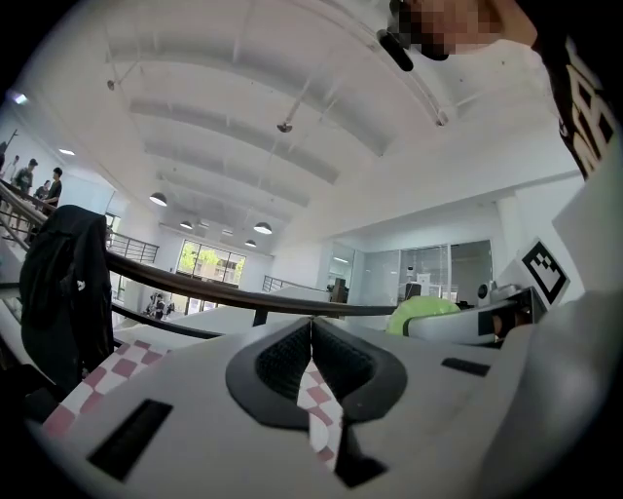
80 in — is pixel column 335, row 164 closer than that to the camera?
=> no
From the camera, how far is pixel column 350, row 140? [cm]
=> The camera is separated from pixel column 350, row 140 by 214.6 cm.
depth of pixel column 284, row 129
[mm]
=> The depth of pixel column 284, row 129 is 1523 mm.
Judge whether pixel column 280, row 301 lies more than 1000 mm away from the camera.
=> no
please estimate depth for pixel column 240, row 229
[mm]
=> From the viewpoint of this photo, pixel column 240, row 229 is 5869 mm away.
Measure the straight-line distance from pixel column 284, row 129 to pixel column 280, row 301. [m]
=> Pixel column 284, row 129 and pixel column 280, row 301 are 1.941 m apart.
